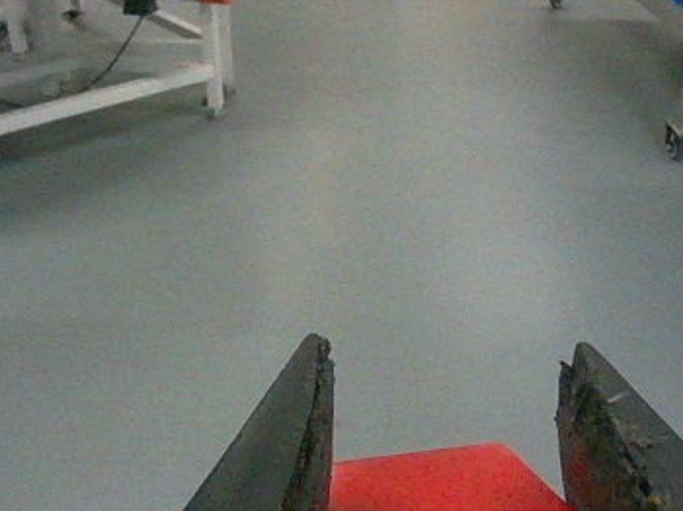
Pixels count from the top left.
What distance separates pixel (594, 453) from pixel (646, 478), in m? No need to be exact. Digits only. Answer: 0.01
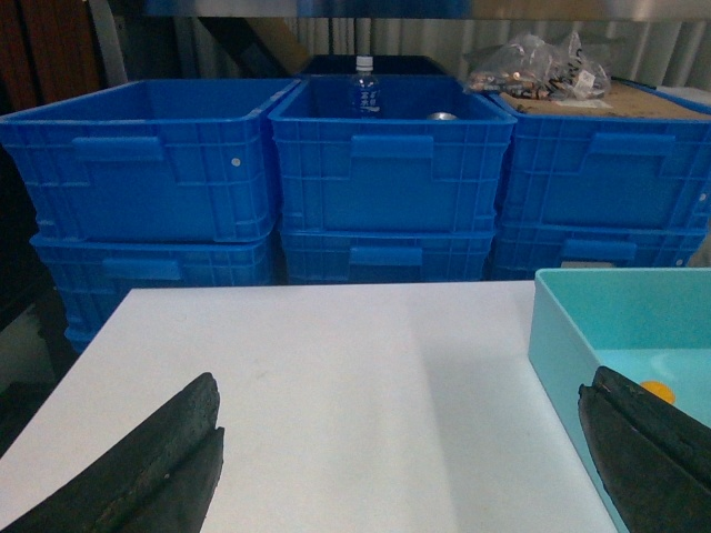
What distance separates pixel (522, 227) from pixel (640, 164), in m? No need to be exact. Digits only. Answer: 0.17
